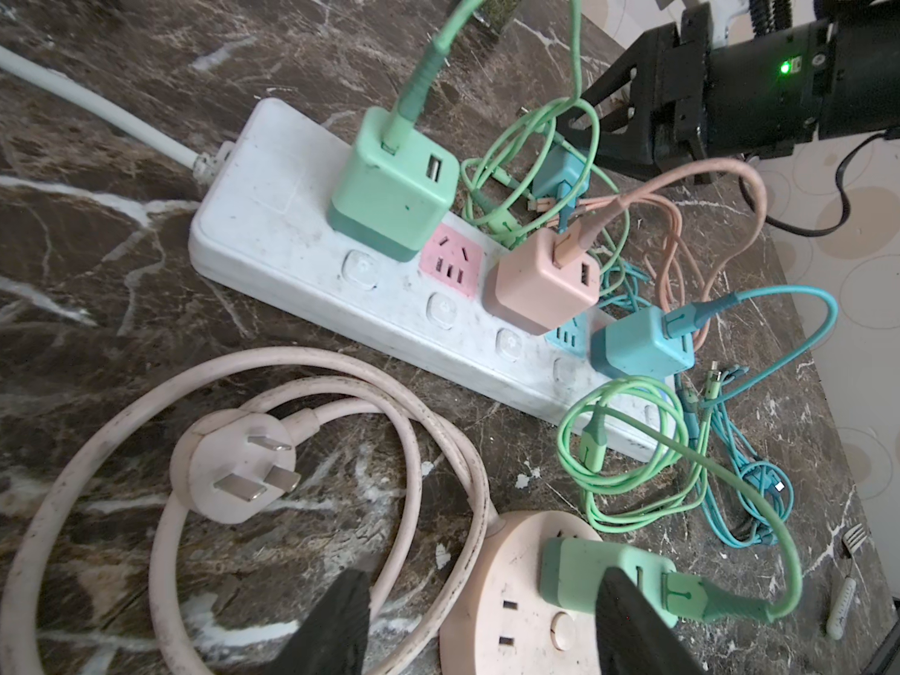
If this photo were cut into a left photo and a right photo, which one, left or right, would the three-pin plug at (239, 463) mostly fit into? -> left
If crop_x is updated from the green cube at (583, 575)'s center x to the white power strip at (281, 206)'s center x, does the crop move toward the left or right? -> left
Suppose the white power strip at (281, 206) and the round pink socket at (532, 648) swapped positions. From the camera's view, which side of the round pink socket at (532, 648) would the white power strip at (281, 206) sit on, left or right? -> right
If the next step is backing off from the three-pin plug at (239, 463), which way, right or left in the camera image, should the gripper head? -> right
Viewed upside down, would the three-pin plug at (239, 463) look higher in the photo than the white power strip at (281, 206)? -> yes
